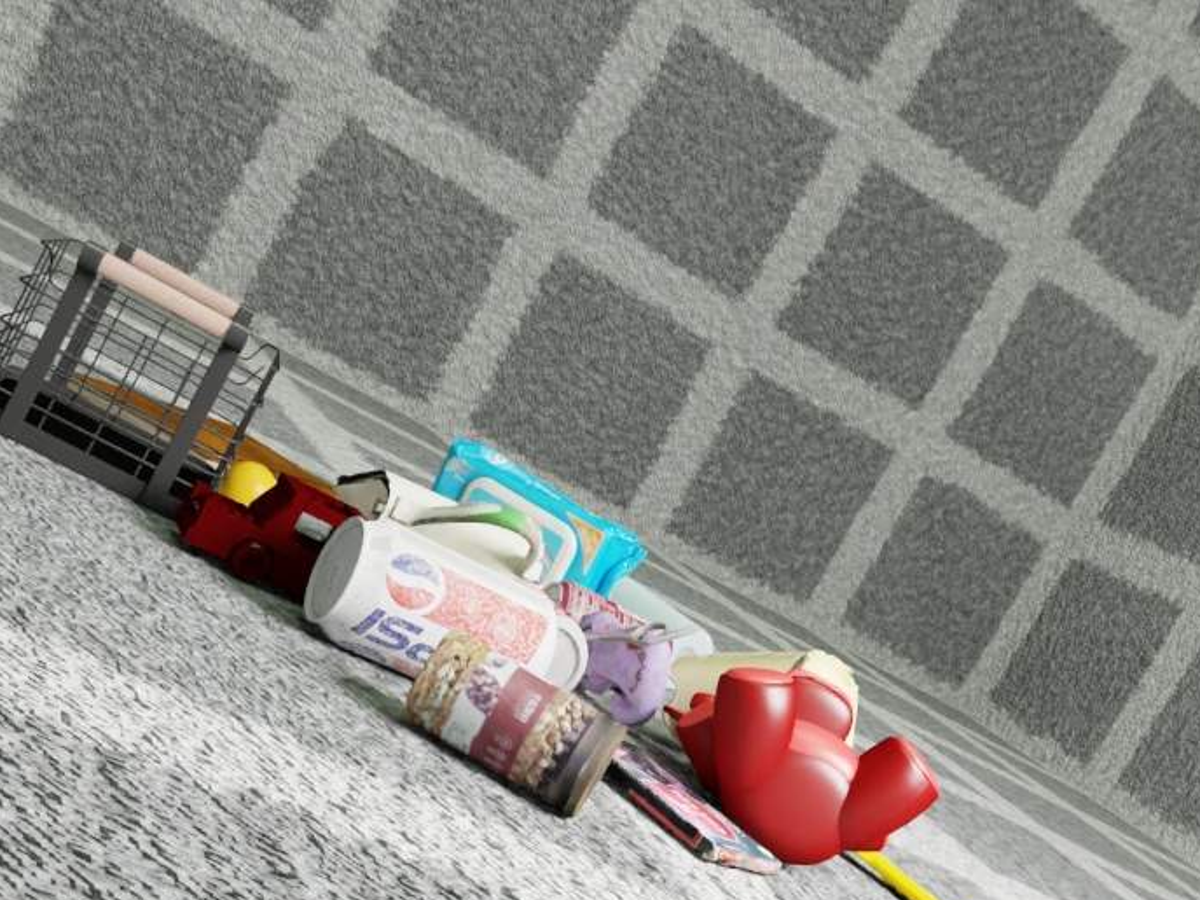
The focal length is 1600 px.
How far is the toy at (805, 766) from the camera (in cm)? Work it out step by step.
Edge pixels: (718, 679), (885, 846)
Physical size ≈ 15.7 cm
Apparent size = √((885 - 718)² + (846 - 679)²) = 236 px
Distance = focal length · physical size / apparent size = 1600 · 15.7 / 236 = 106.4 cm
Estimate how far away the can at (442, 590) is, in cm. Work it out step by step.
Edge pixels: (316, 560), (577, 673)
Physical size ≈ 16.8 cm
Apparent size = √((577 - 316)² + (673 - 560)²) = 284 px
Distance = focal length · physical size / apparent size = 1600 · 16.8 / 284 = 94.6 cm
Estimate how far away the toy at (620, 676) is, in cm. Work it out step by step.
Edge pixels: (626, 627), (626, 726)
Physical size ≈ 7.4 cm
Apparent size = 726 - 627 = 99 px
Distance = focal length · physical size / apparent size = 1600 · 7.4 / 99 = 119.6 cm
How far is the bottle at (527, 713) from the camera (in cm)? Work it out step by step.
Edge pixels: (423, 666), (602, 776)
Physical size ≈ 11.0 cm
Apparent size = √((602 - 423)² + (776 - 666)²) = 210 px
Distance = focal length · physical size / apparent size = 1600 · 11.0 / 210 = 83.8 cm
